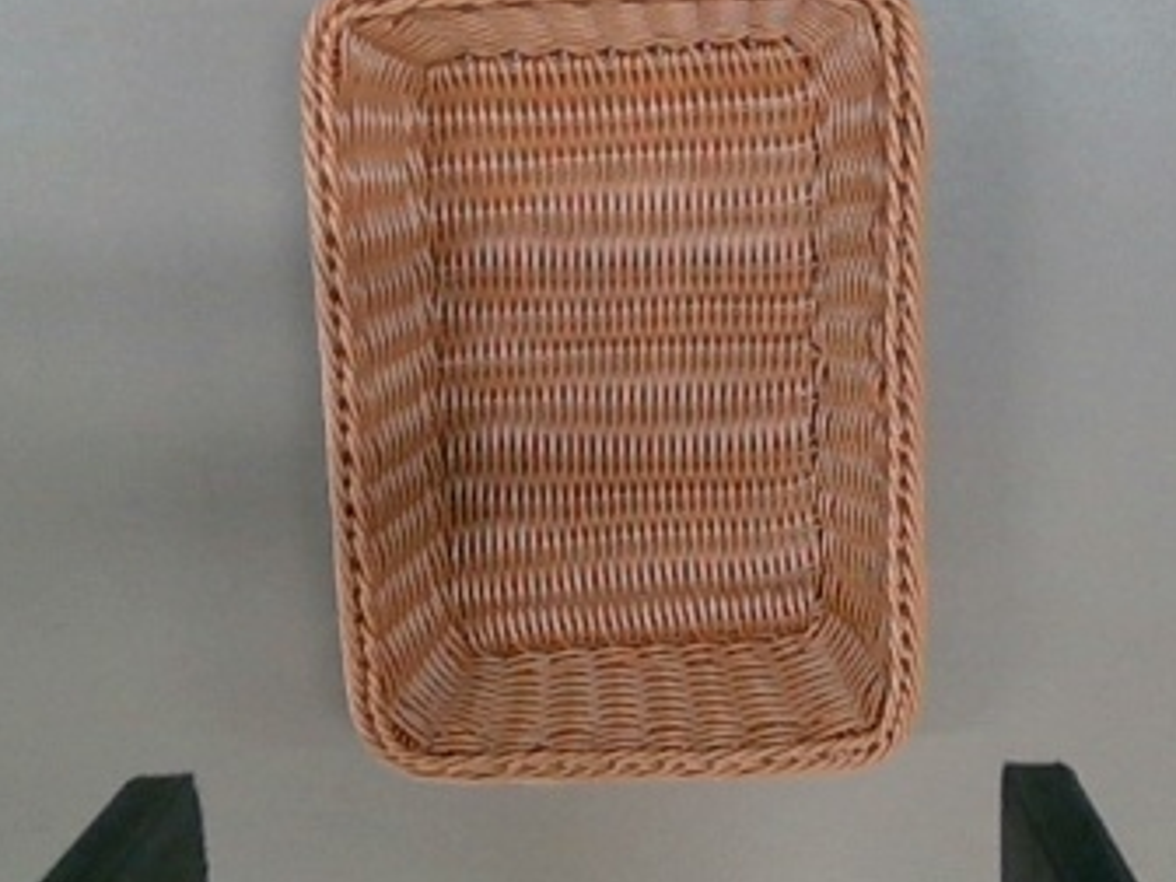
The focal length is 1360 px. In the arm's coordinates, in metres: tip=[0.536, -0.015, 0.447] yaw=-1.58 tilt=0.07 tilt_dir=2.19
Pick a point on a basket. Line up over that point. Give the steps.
Basket: pixel (610, 187)
Where the gripper would land: (718, 274)
Gap right in the picture ≈ -0.046 m
Gap up in the picture ≈ 0.040 m
Picture right, in the arm's axes = (cos(yaw), sin(yaw)) = (cos(-1.58), sin(-1.58)) = (-0.009, -1.000)
Picture up, in the arm's axes = (-sin(yaw), cos(yaw)) = (1.000, -0.009)
Move = gap right × picture right + gap up × picture up = -0.046 × (-0.009, -1.000) + 0.040 × (1.000, -0.009) = (0.040, 0.046) m
Goal = tip + move = (0.536, -0.015) + (0.040, 0.046) = (0.576, 0.031) m
Distance to move = √(0.040² + 0.046²) = 0.061 m
Lined up before the move (within 0.02 m)? 0.061 ≥ 0.02, so no
